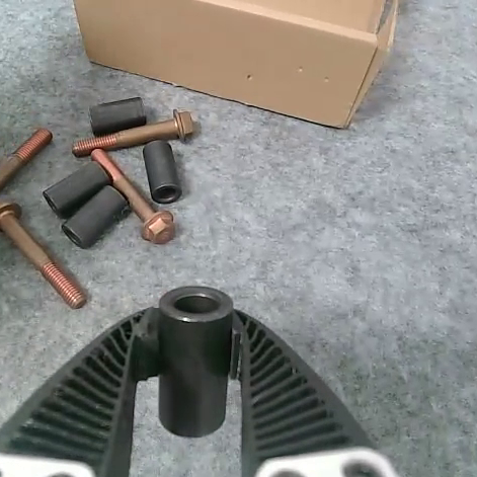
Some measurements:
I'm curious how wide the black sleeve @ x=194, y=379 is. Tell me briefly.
About 0.019 meters.
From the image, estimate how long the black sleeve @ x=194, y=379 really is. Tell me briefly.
Best guess, 0.042 meters.
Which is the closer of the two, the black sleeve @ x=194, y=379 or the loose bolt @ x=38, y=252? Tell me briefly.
Looks like the black sleeve.
